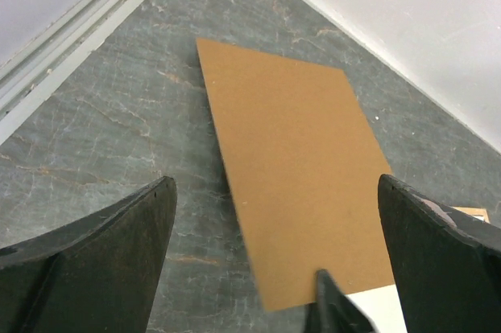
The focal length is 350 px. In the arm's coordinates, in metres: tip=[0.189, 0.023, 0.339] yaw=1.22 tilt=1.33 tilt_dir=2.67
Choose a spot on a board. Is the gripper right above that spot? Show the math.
Board: at (296, 163)
Where the gripper would land: (153, 257)
Error right in the picture ≈ 0.162 m
Error up in the picture ≈ 0.124 m
Picture right, in the arm's axes = (cos(yaw), sin(yaw)) = (cos(1.22), sin(1.22)) = (0.344, 0.939)
Picture up, in the arm's axes = (-sin(yaw), cos(yaw)) = (-0.939, 0.344)
Move = error right * picture right + error up * picture up = 0.162 * (0.344, 0.939) + 0.124 * (-0.939, 0.344) = (-0.061, 0.195) m
Goal = tip + move = (0.189, 0.023) + (-0.061, 0.195) = (0.128, 0.218) m
Distance to move = sqrt((-0.061)^2 + 0.195^2) = 0.204 m
Lined up (within 0.02 m)? 0.204 >= 0.02, so no
